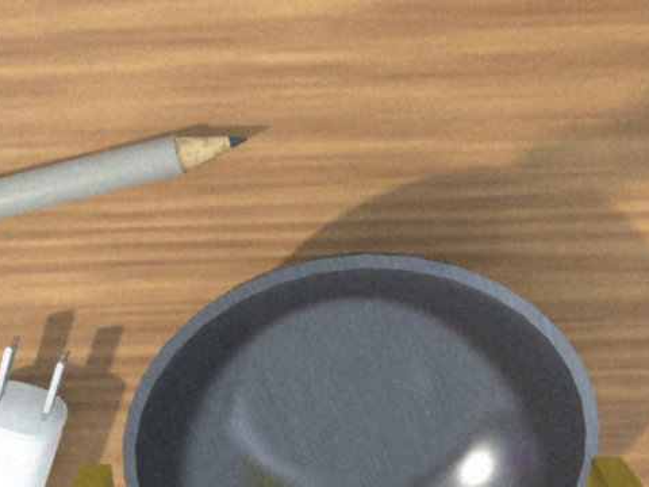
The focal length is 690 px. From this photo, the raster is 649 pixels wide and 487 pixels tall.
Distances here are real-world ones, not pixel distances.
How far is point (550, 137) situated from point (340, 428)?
94 mm

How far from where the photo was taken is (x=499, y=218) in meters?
0.173

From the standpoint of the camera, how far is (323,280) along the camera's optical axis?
16.5 centimetres

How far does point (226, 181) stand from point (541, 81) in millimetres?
76

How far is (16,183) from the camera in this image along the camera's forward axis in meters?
0.154

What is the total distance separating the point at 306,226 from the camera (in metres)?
0.171

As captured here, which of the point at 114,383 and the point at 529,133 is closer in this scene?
the point at 529,133

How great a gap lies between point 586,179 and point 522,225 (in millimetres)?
18

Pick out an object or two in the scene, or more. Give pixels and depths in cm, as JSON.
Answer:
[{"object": "pen", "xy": [39, 188], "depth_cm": 15.4}, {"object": "plug", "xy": [12, 430], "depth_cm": 16.8}, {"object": "bowl", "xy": [364, 384], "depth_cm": 18.6}]

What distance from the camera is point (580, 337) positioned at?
18.9cm

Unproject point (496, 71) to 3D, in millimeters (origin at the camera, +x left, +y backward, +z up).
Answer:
(-39, -158, 39)

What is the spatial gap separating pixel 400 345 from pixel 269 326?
0.035 meters

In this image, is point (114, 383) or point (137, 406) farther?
point (114, 383)

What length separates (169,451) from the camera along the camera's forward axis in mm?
174

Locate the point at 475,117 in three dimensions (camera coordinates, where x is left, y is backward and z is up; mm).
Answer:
(-35, -162, 29)

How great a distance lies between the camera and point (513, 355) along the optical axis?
0.568ft

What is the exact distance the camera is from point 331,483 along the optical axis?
0.200 meters
